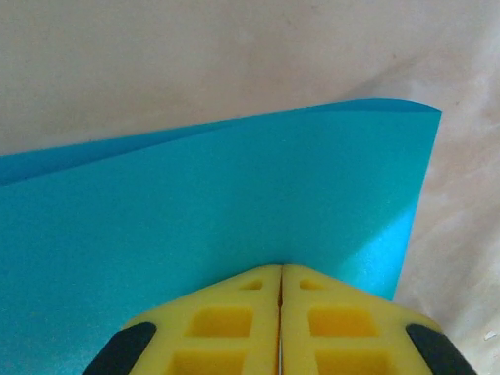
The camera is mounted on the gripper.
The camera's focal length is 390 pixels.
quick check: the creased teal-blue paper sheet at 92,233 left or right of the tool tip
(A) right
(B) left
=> (B)
